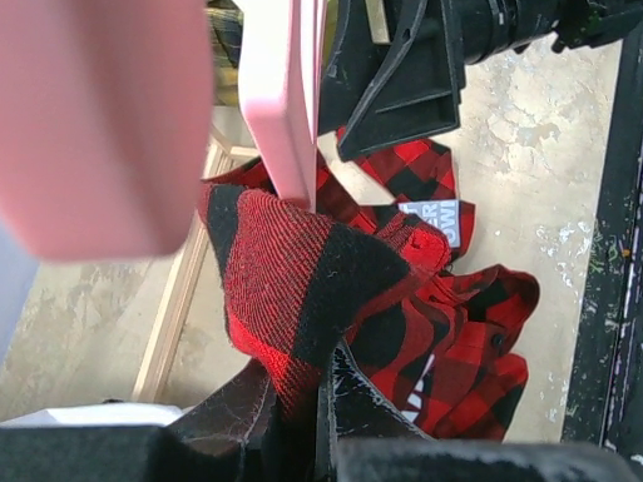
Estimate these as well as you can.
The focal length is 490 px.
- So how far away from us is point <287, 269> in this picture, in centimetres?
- 9.2 cm
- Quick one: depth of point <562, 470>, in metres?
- 0.031 m
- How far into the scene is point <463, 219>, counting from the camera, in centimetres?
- 52.3 cm
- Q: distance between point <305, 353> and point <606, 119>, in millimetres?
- 578 mm
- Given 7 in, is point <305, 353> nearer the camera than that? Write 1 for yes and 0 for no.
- 1
